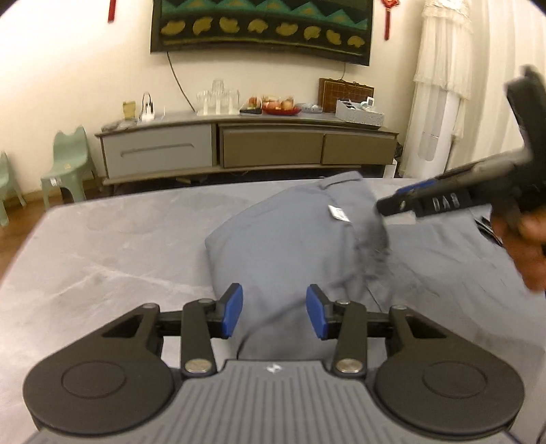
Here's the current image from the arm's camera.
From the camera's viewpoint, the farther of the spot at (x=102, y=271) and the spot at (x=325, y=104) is the spot at (x=325, y=104).
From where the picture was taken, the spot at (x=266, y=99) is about 148.7 centimeters away.
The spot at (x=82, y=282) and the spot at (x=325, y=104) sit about 176.2 centimeters from each other.
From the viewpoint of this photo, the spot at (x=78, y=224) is 30.8 centimeters away.
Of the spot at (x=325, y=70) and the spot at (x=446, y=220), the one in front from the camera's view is the spot at (x=446, y=220).
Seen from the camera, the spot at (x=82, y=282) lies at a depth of 21.1 centimeters.
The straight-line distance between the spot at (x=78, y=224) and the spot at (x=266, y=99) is 146.2 centimeters.
